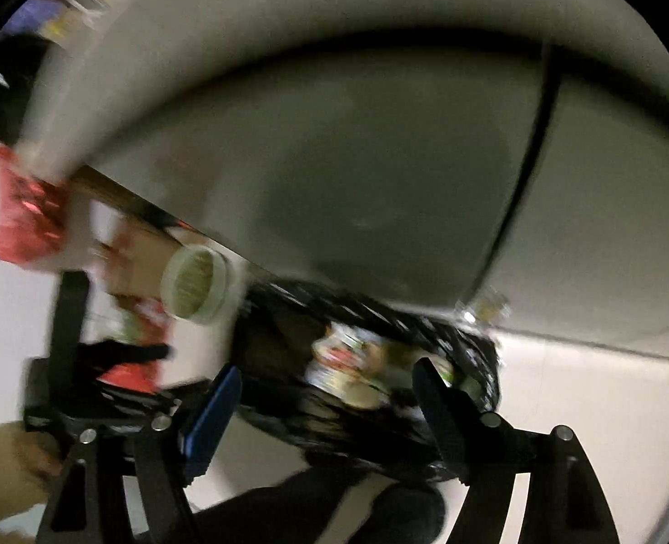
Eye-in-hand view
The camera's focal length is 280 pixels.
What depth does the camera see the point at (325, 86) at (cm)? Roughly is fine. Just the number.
10
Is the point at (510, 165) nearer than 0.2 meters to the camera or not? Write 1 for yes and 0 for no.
1
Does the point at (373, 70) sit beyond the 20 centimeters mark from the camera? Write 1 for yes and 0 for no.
0
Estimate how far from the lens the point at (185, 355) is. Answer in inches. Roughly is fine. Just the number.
36
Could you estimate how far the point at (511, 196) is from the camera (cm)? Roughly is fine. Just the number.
15
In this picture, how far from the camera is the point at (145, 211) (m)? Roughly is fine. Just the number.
0.95
